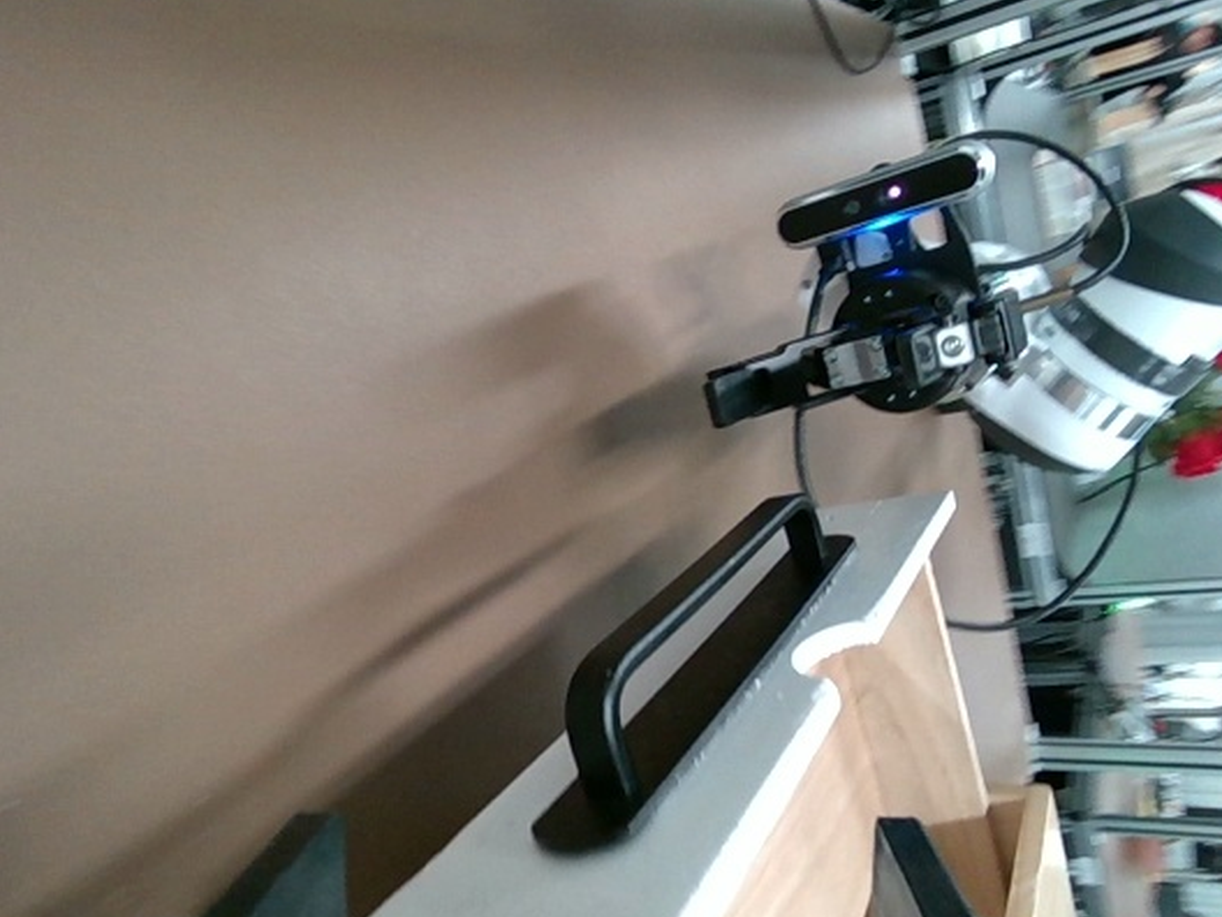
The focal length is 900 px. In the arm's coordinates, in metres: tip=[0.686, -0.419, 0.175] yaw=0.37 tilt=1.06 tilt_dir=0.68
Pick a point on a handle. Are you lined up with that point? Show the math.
Handle: at (593, 705)
Spot straight below the gripper: (89, 778)
Gap right in the picture ≈ 0.050 m
Gap up in the picture ≈ 0.019 m
Picture right, in the arm's axes = (cos(yaw), sin(yaw)) = (cos(0.37), sin(0.37)) = (0.932, 0.362)
Picture up, in the arm's axes = (-sin(yaw), cos(yaw)) = (-0.362, 0.932)
Move = gap right × picture right + gap up × picture up = 0.050 × (0.932, 0.362) + 0.019 × (-0.362, 0.932) = (0.040, 0.036) m
Goal = tip + move = (0.686, -0.419) + (0.040, 0.036) = (0.726, -0.383) m
Length of the move = √(0.040² + 0.036²) = 0.054 m
Lined up (within 0.02 m)? 0.054 ≥ 0.02, so no
